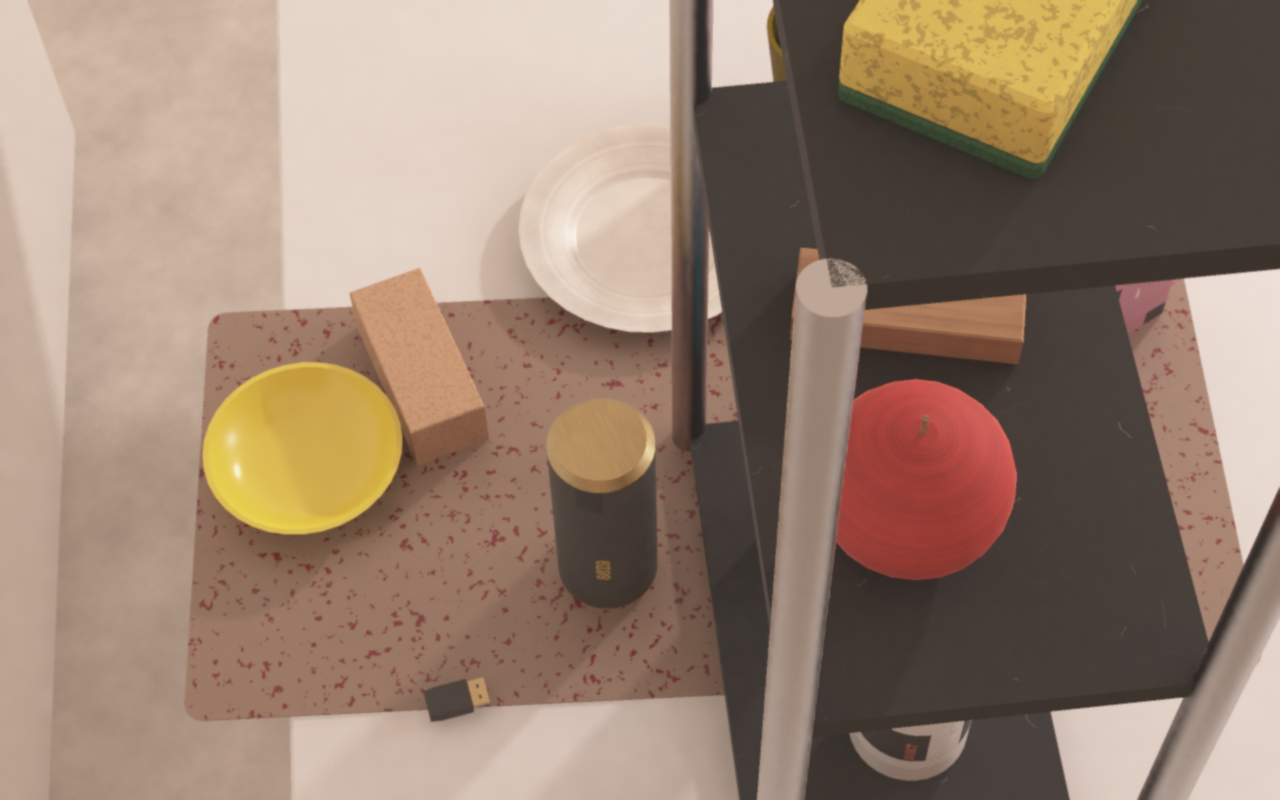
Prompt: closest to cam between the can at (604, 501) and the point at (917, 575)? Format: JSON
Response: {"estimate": "point at (917, 575)"}

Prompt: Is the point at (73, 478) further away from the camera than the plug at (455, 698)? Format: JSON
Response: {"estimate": true}

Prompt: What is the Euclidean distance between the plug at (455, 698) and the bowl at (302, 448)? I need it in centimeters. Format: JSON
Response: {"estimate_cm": 18}

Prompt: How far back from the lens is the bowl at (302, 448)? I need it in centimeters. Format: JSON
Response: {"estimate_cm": 126}

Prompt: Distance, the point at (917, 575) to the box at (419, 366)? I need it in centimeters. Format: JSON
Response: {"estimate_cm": 47}

